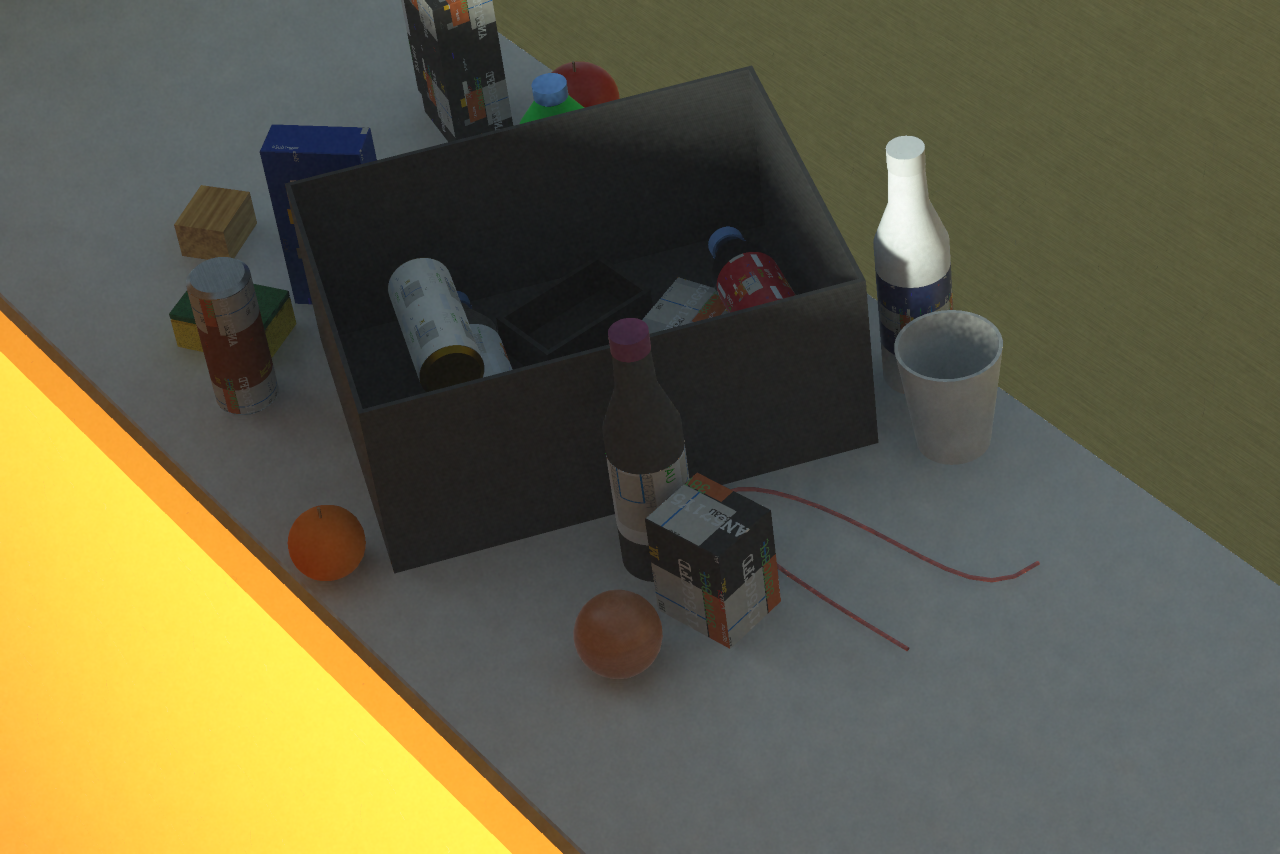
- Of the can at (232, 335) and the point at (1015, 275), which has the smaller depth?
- the can at (232, 335)
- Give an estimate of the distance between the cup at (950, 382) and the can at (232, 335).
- 0.59 metres
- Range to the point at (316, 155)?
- 2.66 metres
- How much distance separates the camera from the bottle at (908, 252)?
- 2.51 metres
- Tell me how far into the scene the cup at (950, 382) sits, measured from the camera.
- 2.47 metres
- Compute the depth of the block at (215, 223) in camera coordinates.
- 2.82 metres
